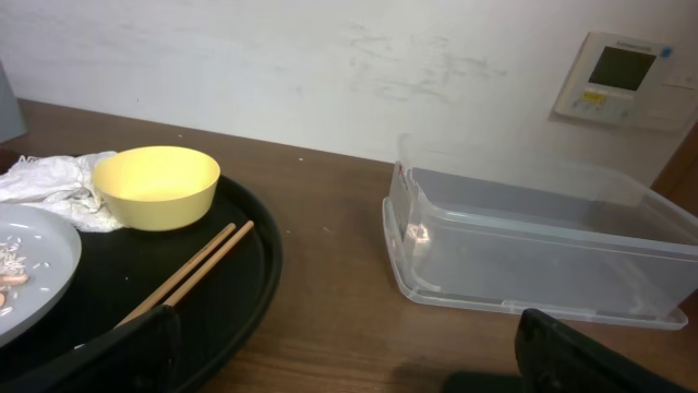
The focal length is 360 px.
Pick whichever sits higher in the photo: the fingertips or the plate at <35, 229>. the plate at <35, 229>
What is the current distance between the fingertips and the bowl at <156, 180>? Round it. 15 inches
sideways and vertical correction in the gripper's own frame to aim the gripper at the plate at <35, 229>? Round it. left: 11 inches and down: 4 inches
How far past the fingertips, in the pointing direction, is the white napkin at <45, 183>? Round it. 9 inches
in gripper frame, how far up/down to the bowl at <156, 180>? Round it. down: 3 inches
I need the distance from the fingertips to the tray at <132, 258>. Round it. 12 inches
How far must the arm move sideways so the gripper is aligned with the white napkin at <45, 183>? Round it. left: 12 inches
